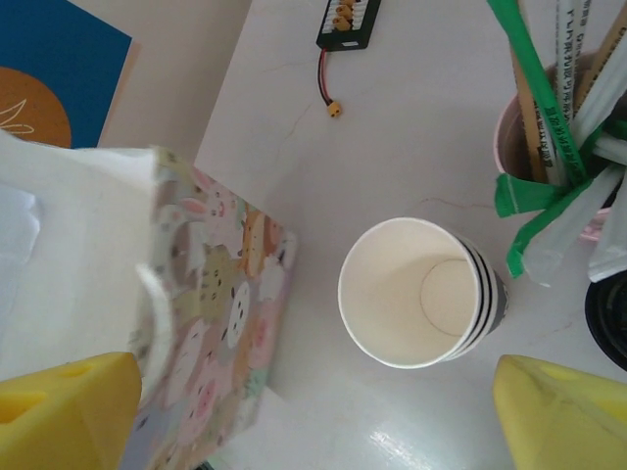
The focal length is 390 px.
(1) Quick one: depth of the spot at pixel column 534, row 167 in mm? Number only.
Solution: 262
(2) So how far away from us is the spot at pixel column 330, row 429 in this picture in mm? Number only.
Solution: 398
(3) What depth does the camera see the spot at pixel column 70, row 120 at in mm? Number only.
Solution: 531
